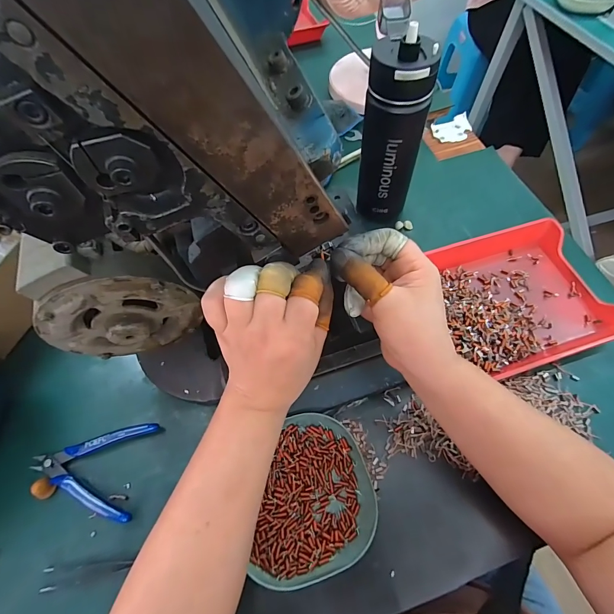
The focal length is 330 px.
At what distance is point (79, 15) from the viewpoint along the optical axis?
104 mm

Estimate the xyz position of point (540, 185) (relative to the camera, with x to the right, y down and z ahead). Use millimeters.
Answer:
(896, -465, 1240)

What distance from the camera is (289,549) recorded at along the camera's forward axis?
11.81 inches

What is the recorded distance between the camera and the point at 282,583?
28.9 centimetres

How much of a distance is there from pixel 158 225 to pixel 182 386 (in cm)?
24.5

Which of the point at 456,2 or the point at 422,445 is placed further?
the point at 456,2

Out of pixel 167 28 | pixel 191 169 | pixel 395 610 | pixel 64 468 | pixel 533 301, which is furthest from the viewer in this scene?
pixel 533 301

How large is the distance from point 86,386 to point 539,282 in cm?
57.5

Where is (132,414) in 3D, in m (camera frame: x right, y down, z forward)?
(-0.191, 0.118, 0.379)

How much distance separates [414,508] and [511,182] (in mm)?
492

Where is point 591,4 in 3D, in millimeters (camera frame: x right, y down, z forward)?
(691, -734, 779)

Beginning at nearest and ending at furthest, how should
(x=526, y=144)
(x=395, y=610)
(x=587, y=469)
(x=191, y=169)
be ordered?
1. (x=191, y=169)
2. (x=587, y=469)
3. (x=395, y=610)
4. (x=526, y=144)

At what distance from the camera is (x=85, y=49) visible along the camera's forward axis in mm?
111

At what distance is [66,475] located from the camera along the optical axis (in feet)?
1.158

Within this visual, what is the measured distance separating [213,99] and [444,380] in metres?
0.227

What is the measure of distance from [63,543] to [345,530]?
26.9 centimetres

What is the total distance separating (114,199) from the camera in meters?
0.168

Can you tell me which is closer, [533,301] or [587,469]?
[587,469]

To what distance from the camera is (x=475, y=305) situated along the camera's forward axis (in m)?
0.392

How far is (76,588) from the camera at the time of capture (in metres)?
0.305

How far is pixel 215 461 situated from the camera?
0.834ft

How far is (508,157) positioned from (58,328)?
1452 millimetres

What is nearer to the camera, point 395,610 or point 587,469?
point 587,469
